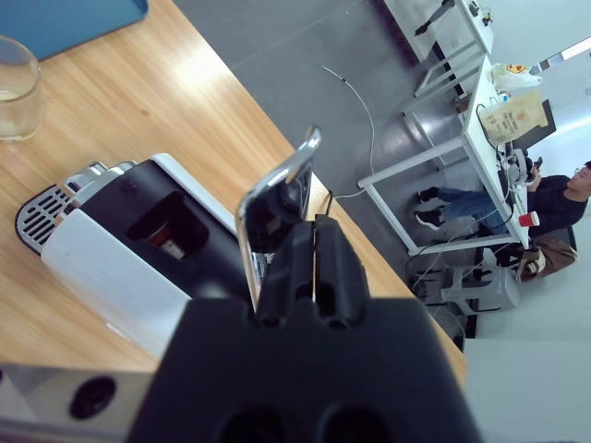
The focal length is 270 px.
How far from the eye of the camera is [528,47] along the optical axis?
10.301 ft

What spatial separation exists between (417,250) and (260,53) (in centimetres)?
171.2

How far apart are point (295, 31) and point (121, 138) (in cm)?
195.9

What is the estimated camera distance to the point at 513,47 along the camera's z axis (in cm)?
319.9

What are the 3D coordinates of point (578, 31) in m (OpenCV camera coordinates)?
(3.063, -2.259, 2.826)

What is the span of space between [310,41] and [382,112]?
0.838m

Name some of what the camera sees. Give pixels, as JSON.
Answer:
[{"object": "chrome lever", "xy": [277, 198]}]

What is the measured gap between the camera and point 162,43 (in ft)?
1.355

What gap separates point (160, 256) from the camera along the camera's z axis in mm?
162

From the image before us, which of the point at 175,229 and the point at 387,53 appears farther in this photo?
the point at 387,53

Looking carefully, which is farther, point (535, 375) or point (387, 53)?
point (387, 53)

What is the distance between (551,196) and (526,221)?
2.468 ft

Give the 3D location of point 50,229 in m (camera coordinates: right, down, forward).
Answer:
(-0.255, -0.005, 0.272)

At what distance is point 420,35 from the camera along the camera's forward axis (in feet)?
10.188

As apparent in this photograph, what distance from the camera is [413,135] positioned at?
2.674 m

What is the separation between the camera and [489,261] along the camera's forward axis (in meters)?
2.363

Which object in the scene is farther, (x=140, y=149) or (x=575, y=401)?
(x=575, y=401)

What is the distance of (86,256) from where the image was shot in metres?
0.148
